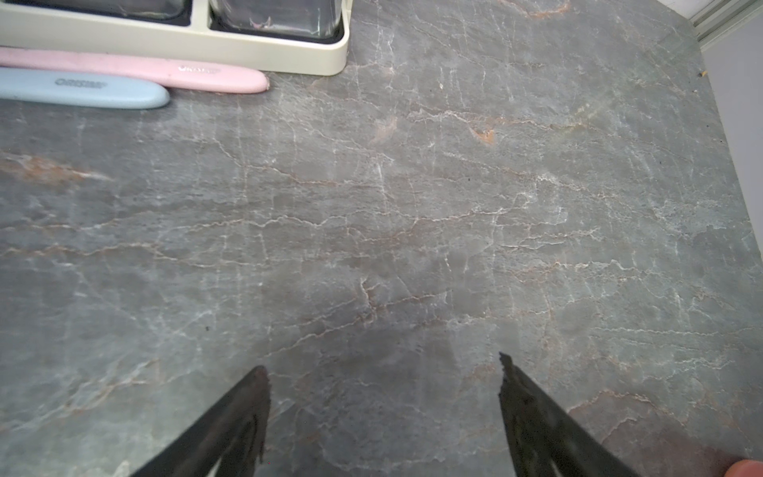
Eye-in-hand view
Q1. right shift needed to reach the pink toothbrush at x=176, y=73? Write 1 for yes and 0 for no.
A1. 0

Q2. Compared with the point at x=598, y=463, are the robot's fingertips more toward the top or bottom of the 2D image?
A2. top

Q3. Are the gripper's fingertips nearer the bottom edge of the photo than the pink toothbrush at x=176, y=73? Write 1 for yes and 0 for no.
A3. 1

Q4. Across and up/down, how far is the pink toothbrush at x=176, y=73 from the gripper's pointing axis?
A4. left by 10.9 cm / up by 9.4 cm

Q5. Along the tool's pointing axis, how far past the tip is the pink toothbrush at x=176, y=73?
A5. roughly 9.5 cm

